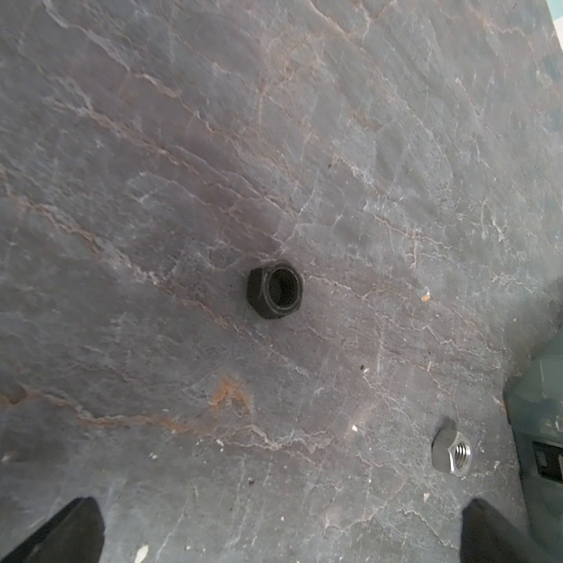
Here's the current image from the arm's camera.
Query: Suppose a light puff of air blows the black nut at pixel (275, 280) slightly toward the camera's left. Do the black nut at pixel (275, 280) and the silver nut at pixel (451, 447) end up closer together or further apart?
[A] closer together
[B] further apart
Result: B
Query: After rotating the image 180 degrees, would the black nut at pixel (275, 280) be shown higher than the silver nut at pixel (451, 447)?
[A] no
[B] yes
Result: A
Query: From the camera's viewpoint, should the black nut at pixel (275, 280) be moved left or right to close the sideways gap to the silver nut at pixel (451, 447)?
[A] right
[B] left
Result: A
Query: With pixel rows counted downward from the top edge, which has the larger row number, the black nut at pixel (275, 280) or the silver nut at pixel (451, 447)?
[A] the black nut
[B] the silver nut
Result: B
